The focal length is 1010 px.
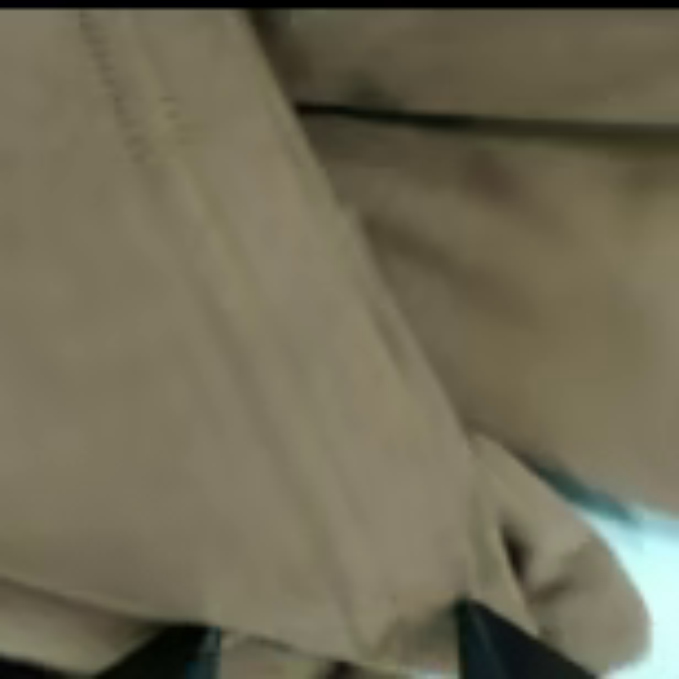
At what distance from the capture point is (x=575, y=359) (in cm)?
17.5

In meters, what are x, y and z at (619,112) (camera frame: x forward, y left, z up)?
(0.164, -0.044, 0.036)

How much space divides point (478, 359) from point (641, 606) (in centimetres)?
5.4

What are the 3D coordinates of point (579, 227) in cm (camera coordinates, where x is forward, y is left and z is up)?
(17.0, -4.0, 1.8)

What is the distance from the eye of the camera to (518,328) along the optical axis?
17.6 cm

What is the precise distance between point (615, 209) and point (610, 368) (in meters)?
0.03

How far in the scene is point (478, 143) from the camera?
17.2 centimetres

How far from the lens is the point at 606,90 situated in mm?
164

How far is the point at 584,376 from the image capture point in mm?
175

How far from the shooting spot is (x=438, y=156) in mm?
174

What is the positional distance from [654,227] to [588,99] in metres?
0.02

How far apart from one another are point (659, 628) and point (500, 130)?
0.309ft

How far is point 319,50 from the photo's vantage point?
171 millimetres

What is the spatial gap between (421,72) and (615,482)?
0.255ft

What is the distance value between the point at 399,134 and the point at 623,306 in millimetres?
48

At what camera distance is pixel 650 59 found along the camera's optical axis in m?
0.16

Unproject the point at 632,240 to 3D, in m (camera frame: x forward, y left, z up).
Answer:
(0.169, -0.048, 0.016)

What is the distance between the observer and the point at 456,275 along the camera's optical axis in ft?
0.58
